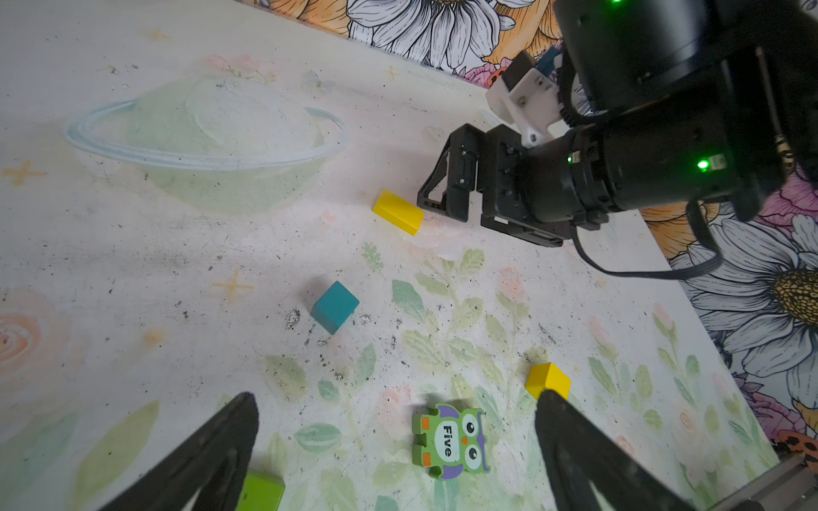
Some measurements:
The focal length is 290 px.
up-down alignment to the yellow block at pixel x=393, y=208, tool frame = 1.3 inches down
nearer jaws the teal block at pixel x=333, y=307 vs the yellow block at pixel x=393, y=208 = teal block
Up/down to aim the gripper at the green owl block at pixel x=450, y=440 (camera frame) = down
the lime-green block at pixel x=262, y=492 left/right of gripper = left
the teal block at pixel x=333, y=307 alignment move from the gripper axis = 2.2 inches left, then 2.9 inches down
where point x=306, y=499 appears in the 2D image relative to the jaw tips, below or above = below
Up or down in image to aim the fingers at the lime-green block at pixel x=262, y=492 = down
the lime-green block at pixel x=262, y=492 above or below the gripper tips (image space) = below
